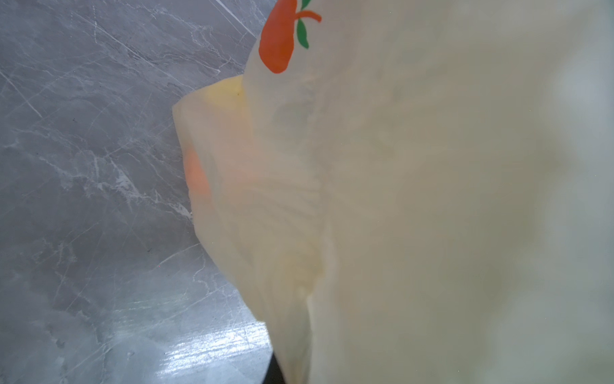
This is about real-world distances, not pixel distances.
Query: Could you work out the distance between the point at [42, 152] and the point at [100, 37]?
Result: 12.4 centimetres
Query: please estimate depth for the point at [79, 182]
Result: 20.5 centimetres
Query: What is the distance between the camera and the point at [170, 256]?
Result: 22.0 centimetres
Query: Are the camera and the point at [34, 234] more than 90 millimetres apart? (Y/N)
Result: Y
